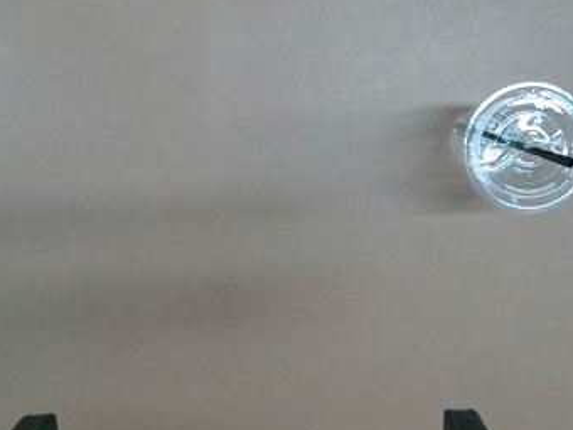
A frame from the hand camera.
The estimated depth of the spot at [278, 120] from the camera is 62cm.
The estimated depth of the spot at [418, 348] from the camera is 65cm.
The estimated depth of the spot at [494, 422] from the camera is 66cm.
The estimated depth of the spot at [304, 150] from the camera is 62cm.
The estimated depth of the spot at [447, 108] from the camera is 61cm.
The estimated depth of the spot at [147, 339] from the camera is 66cm.
